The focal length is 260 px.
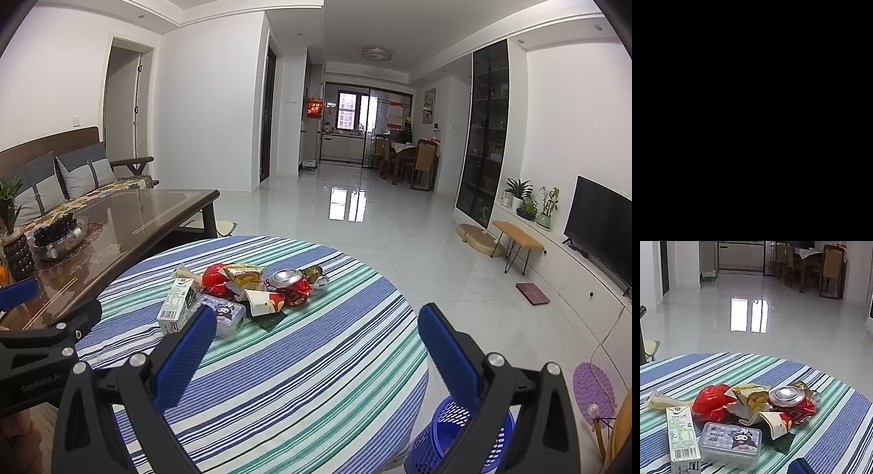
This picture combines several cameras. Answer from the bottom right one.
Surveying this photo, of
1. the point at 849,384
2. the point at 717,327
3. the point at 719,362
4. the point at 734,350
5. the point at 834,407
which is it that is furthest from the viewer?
the point at 717,327

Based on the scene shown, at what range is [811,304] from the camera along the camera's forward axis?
11.715 ft

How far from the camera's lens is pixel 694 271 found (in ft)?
12.055

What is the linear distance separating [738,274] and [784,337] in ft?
12.099

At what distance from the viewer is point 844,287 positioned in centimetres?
418.6

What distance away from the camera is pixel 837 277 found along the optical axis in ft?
13.307

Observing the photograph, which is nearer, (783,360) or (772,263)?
(783,360)

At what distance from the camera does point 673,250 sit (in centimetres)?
346.2

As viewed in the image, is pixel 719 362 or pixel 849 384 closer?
pixel 719 362

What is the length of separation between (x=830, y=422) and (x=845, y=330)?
2.428 m

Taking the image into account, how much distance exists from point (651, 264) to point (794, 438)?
2.499 m

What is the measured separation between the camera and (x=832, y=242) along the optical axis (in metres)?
4.351

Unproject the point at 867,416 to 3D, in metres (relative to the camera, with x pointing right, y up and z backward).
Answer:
(0.245, -0.113, -0.504)

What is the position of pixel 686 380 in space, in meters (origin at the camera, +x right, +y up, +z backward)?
(-0.152, -0.050, -0.542)

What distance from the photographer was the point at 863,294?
13.272 feet

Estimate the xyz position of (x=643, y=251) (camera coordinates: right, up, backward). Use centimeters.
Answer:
(-106.7, 112.8, -229.9)

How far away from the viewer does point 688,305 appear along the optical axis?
113.87 inches

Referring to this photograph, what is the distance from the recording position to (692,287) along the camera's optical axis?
12.413ft

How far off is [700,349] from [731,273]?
13.446ft

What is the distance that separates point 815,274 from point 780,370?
12.841ft

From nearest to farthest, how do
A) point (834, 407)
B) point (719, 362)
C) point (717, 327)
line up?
1. point (834, 407)
2. point (719, 362)
3. point (717, 327)

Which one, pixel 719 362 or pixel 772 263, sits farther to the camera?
pixel 772 263

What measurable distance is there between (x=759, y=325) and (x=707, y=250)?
104.46 inches
